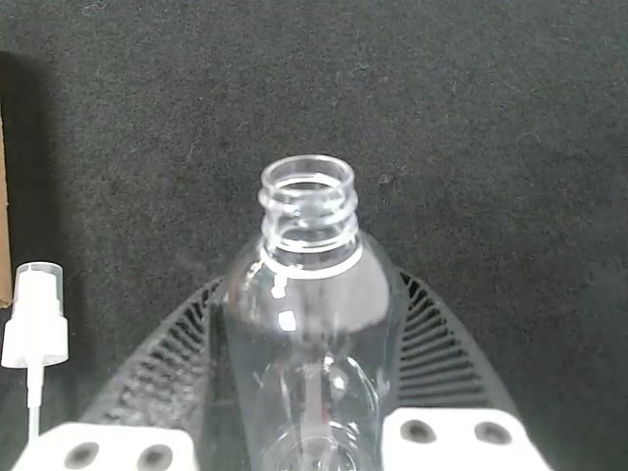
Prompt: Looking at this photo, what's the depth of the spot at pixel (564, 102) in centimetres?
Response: 21.6 cm.

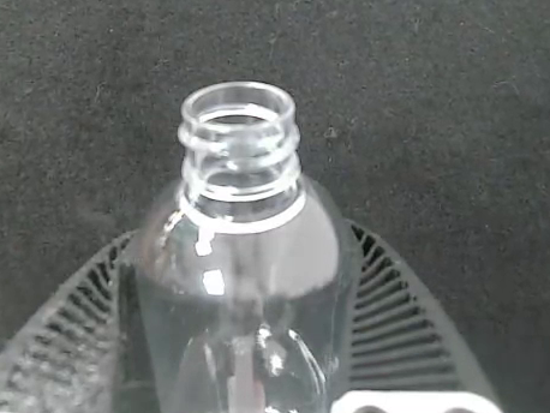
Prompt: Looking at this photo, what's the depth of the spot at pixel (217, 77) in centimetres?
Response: 22.2 cm.

